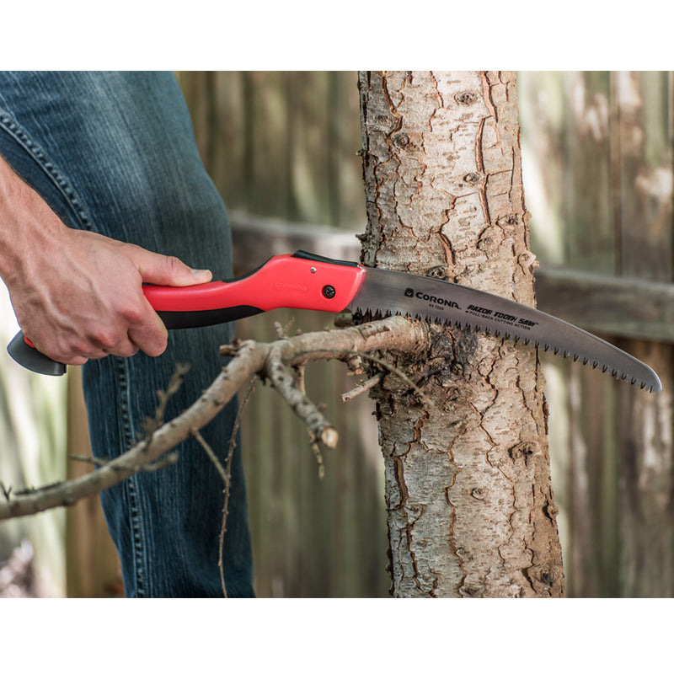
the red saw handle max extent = 29.1 centimetres
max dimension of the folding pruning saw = 51.2 centimetres
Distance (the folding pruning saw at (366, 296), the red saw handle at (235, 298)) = 10.7 centimetres
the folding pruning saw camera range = 85.9 centimetres
